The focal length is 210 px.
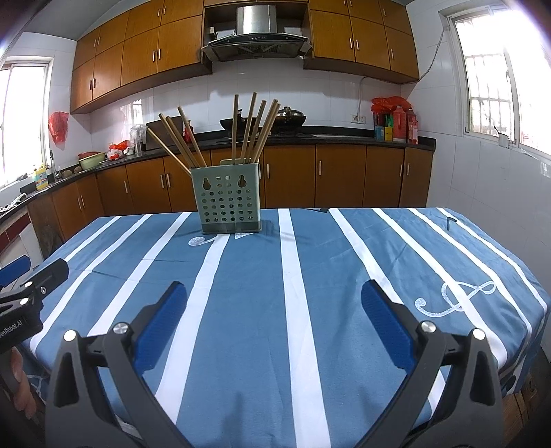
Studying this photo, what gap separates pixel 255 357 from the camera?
7.31 inches

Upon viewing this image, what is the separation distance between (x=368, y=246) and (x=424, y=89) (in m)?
2.10

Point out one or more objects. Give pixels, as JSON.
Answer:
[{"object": "range hood", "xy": [255, 33]}, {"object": "printed swirl", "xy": [454, 298]}]

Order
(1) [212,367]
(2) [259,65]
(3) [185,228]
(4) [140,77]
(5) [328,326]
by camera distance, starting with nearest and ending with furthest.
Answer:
(1) [212,367], (5) [328,326], (3) [185,228], (4) [140,77], (2) [259,65]

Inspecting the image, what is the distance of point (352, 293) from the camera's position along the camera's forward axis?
265 mm

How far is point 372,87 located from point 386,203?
127.5 centimetres

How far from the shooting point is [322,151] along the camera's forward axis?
57.23 inches

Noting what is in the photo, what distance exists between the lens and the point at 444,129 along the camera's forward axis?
125.3cm

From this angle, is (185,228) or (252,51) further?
(252,51)

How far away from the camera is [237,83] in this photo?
65.85 inches

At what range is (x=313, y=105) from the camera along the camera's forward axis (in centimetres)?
180.3

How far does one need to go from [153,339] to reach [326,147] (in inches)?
61.68

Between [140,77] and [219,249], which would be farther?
[140,77]

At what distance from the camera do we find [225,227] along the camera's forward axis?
43.5 cm

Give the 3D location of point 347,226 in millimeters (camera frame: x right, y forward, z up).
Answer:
(162, 450, -4)

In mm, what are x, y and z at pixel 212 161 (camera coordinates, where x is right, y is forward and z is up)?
(-449, 1436, 455)

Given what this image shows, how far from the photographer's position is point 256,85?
1694 millimetres

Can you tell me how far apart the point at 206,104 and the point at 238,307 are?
2041 mm
